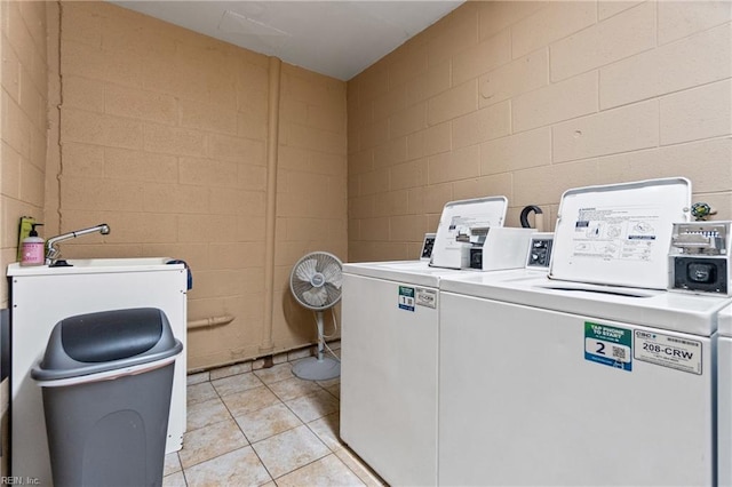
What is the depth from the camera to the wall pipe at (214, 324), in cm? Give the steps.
Edges: (187, 327), (234, 319)
True size parallel to the image plane ≈ 35.6 cm
Size in the image = √((234 − 187)² + (327 − 319)²) = 48 px
Focal length ≈ 340 px
Depth = focal length × true size / size in the image = 340 × 35.6 / 48 = 252.2 cm
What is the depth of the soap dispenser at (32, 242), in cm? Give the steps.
Edges: (34, 223), (32, 265)
True size parallel to the image plane ≈ 18.5 cm
Size in the image = √((34 − 32)² + (265 − 223)²) = 42 px
Depth = focal length × true size / size in the image = 340 × 18.5 / 42 = 149.8 cm
